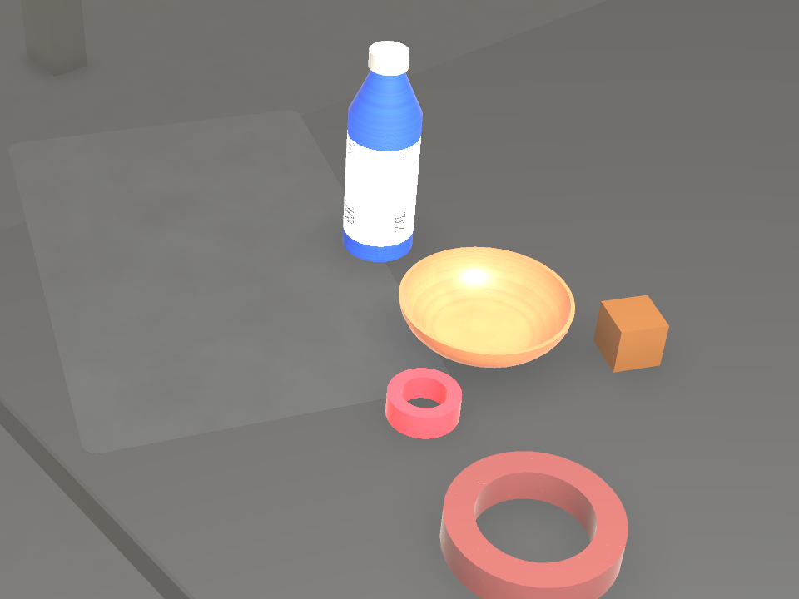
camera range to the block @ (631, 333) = 0.97 m.
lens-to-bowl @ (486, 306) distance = 1.04 m.
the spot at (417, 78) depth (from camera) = 1.33 m.
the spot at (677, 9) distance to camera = 1.49 m.
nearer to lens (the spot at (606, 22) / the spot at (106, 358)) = The spot at (106, 358).
